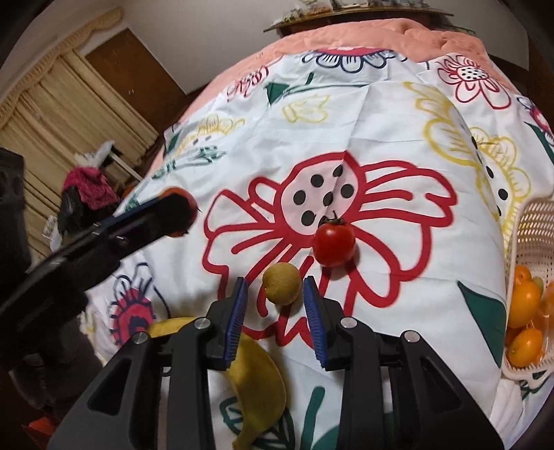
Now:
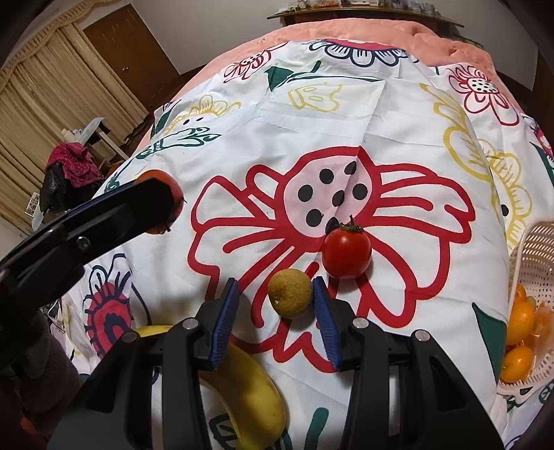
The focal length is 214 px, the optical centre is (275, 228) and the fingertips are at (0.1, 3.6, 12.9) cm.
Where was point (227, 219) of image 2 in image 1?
[234, 225]
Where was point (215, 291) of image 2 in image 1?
[225, 287]
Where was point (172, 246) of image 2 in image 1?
[188, 251]
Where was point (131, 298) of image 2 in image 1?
[153, 300]
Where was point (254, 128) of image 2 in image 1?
[253, 145]
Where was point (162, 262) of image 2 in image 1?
[180, 266]
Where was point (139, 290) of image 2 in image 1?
[160, 291]
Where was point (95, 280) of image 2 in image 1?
[120, 288]
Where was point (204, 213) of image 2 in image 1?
[214, 222]
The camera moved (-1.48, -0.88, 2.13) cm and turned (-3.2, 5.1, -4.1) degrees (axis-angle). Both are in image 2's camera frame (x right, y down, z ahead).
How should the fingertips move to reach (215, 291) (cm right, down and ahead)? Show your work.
In image 1: (225, 287)
Lens distortion: small
Without the rotation = (225, 287) rotated by (3.2, -5.1, 4.1) degrees = (201, 271)
Disparity in y = 271 - 291 = -20 px
Pixels from centre = 271 - 228 = 43 px
Depth = (focal length * move down - pixels from centre * move ahead) / disparity = (214 * (-0.88) - 43 * 2.13) / (-20) = (-188.32 - 91.59) / (-20) = -279.91 / (-20) = 14.0 cm
Right of the camera ~ -4.2 cm
Down from the camera ~ 4.4 cm
From the fingertips = (right, down, depth) - fingertips = (-4.2, 4.4, 14.0) - (0.1, 3.6, 12.9) = (-4.3, 0.8, 1.1) cm
If I closed now, would that point be between the fingertips? maybe
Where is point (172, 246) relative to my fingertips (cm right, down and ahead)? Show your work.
In image 1: (188, 251)
Lens distortion: too large to triangulate
Depth ~ 15.3 cm
Right of the camera ~ -8.1 cm
Down from the camera ~ 1.4 cm
From the fingertips = (right, down, depth) - fingertips = (-8.1, 1.4, 15.3) - (0.1, 3.6, 12.9) = (-8.2, -2.2, 2.4) cm
If I closed now, would that point be between the fingertips? no
